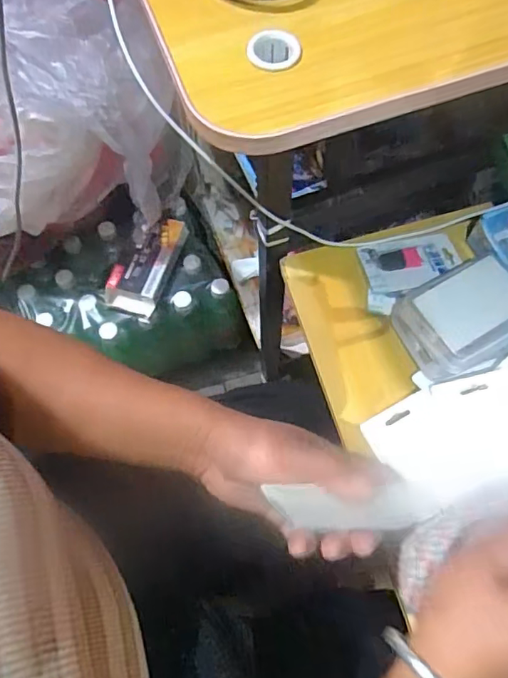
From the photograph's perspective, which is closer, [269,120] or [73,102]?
[269,120]

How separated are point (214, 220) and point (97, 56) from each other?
1.215 ft

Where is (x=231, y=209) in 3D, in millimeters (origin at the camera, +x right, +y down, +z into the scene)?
(-41, -232, 952)

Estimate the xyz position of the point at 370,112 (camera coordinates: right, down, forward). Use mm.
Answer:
(63, -122, 287)

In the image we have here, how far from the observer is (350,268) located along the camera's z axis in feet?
1.833

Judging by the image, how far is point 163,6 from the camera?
0.317 m

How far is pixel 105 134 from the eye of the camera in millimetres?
582

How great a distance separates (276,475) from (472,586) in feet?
0.386

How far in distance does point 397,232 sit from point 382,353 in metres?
0.137

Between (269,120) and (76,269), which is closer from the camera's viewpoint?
(269,120)

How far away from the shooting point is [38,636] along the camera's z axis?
18.1 cm

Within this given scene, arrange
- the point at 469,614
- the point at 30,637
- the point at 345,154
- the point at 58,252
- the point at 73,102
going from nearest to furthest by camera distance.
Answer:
1. the point at 30,637
2. the point at 469,614
3. the point at 73,102
4. the point at 345,154
5. the point at 58,252

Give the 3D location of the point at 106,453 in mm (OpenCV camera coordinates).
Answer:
(-95, 74, 343)

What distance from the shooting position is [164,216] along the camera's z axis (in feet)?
2.948

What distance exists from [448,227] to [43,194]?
51.9 cm

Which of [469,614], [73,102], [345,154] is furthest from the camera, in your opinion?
[345,154]

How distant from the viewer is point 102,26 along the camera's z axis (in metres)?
0.643

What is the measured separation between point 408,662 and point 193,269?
27.51 inches

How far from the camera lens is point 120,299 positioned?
859 millimetres

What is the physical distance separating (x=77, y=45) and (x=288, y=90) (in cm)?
46.3

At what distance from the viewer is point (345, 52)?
0.300m

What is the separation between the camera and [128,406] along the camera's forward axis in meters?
0.344

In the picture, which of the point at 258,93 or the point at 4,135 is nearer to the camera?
the point at 258,93
